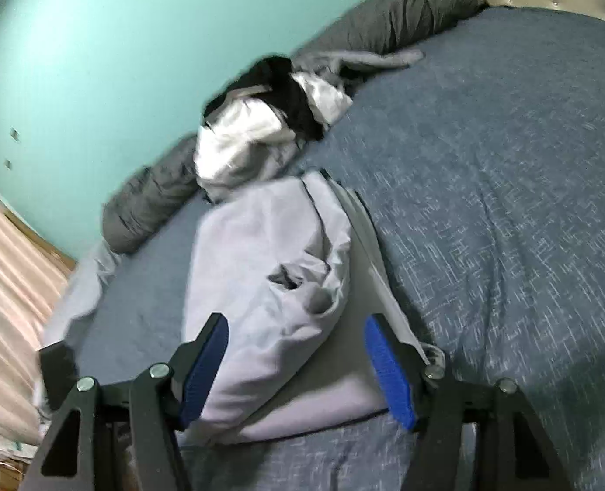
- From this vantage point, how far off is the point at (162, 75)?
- 34.9 inches
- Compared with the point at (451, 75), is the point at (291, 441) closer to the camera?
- yes
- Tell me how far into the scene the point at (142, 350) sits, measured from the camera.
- 17.0 inches
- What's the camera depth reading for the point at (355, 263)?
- 8.8 inches
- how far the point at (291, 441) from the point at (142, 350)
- 15.4 inches
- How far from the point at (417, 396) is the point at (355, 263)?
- 6.3 inches
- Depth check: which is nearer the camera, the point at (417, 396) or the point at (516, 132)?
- the point at (417, 396)
